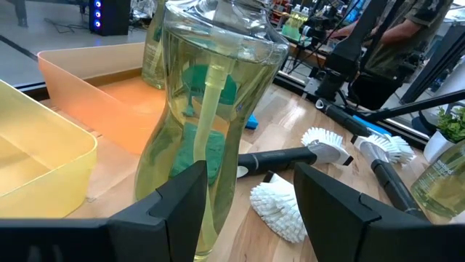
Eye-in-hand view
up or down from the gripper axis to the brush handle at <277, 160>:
Down.
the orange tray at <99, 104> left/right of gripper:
Left.
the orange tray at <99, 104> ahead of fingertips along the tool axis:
18.4cm.
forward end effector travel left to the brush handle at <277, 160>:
21.1cm.
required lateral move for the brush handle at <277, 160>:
Right.
